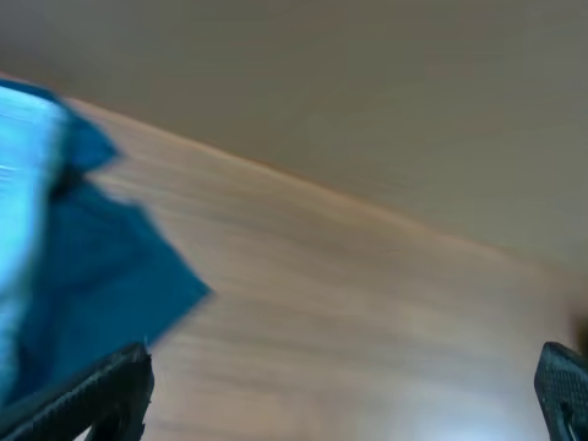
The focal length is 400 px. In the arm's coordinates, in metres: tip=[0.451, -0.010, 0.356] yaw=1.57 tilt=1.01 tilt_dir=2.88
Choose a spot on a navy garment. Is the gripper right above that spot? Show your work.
Navy garment: at (116, 286)
Going straight down, the gripper lands at: (202, 420)
Offset right in the image ~ -0.106 m
Offset up in the image ~ 0.119 m
Image right, in the arm's axes = (cos(yaw), sin(yaw)) = (cos(1.57), sin(1.57)) = (0.001, 1.000)
Image up, in the arm's axes = (-sin(yaw), cos(yaw)) = (-1.000, 0.001)
Move = offset right * image right + offset up * image up = -0.106 * (0.001, 1.000) + 0.119 * (-1.000, 0.001) = (-0.119, -0.106) m
Target = tip + move = (0.451, -0.010) + (-0.119, -0.106) = (0.332, -0.116) m
Length of the move = sqrt((-0.119)**2 + (-0.106)**2) = 0.159 m
Lined up (within 0.02 m)? 0.159 >= 0.02, so no
